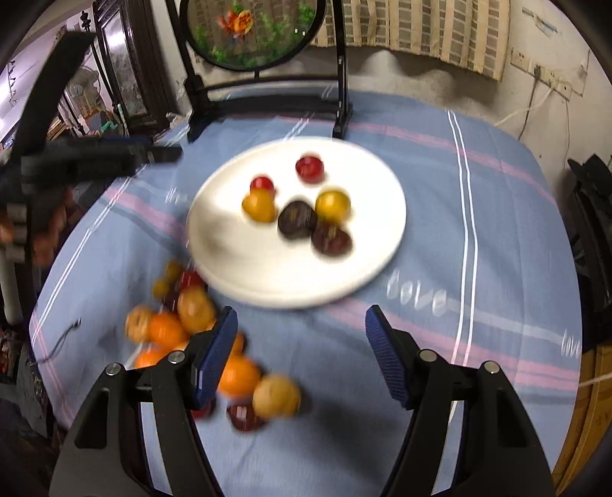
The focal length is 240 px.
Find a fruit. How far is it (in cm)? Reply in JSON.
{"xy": [258, 206], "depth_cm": 25.6}
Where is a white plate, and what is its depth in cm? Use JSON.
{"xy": [243, 257], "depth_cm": 25.5}
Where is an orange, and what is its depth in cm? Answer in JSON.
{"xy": [241, 375], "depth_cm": 16.4}
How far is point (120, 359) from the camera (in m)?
0.195
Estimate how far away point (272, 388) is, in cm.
15.6
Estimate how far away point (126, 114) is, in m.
1.207
